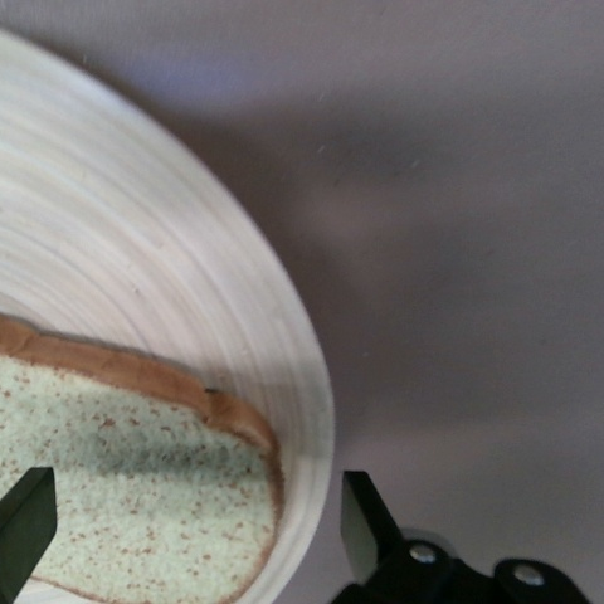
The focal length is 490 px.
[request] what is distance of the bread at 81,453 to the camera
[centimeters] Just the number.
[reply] 17.3
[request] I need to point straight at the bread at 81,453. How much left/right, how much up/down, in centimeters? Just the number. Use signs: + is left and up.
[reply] (+4.4, +0.5)
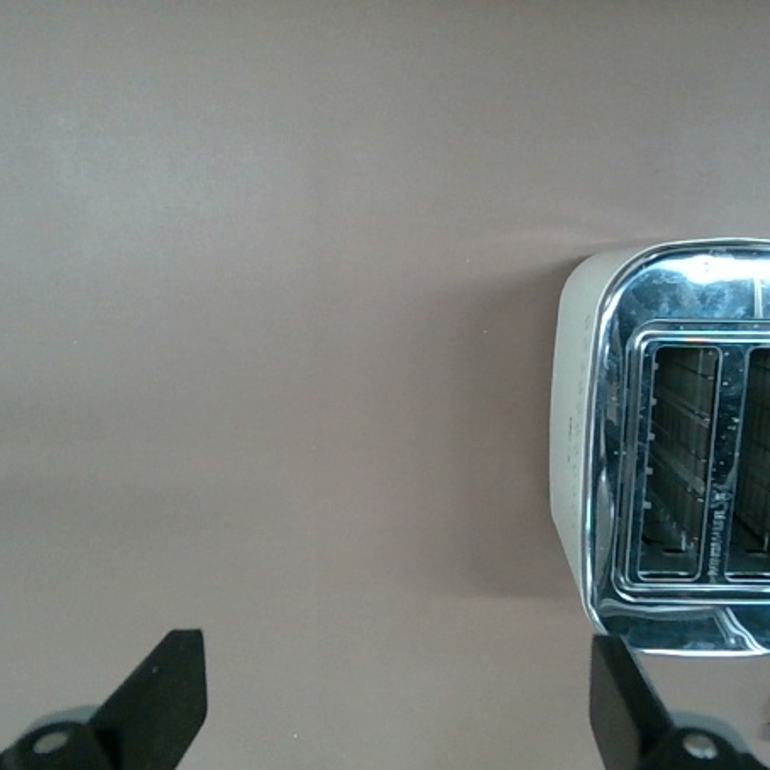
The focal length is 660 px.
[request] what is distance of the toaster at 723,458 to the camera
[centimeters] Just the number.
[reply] 37.5
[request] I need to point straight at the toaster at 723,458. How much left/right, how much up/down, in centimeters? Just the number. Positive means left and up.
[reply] (-17.1, +0.7)
